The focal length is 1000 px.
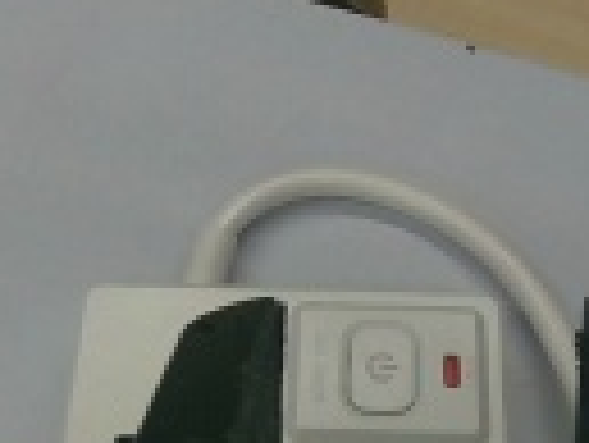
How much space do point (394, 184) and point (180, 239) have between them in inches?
2.04

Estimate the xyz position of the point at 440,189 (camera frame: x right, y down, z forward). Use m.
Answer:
(0.036, -0.007, 0.241)

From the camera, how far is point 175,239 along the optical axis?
236 millimetres

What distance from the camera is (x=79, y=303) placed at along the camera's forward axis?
22.9 centimetres

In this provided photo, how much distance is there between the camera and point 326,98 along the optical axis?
256mm

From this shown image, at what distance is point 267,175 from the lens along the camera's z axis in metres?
0.24

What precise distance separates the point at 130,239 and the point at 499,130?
3.73 inches

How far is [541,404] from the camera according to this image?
0.21 meters

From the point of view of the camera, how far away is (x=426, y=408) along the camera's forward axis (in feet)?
0.61

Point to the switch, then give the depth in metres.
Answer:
[385,372], 0.189 metres

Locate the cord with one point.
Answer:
[413, 203]

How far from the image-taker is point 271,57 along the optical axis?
0.26 meters

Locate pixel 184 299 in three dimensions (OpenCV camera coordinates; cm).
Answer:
(-2.2, 1.6, 20.2)

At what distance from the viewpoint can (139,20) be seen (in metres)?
0.27
